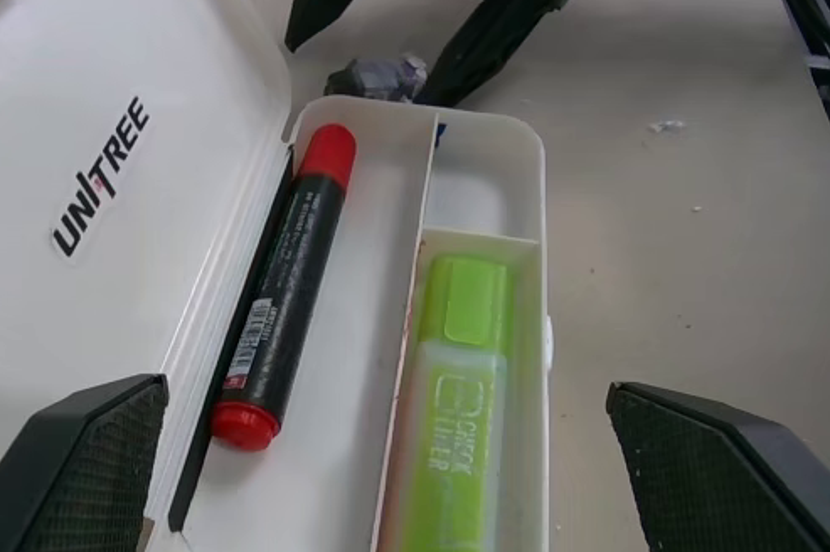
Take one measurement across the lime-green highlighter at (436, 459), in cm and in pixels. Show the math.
Physical span ~ 2.6 cm
Edge pixels: (395, 456), (498, 466)
Span in the image = sqrt((498 - 395)**2 + (466 - 456)**2) = 103 px
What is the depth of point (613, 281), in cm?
20.8
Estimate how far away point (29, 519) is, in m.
0.062
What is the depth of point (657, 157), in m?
0.241
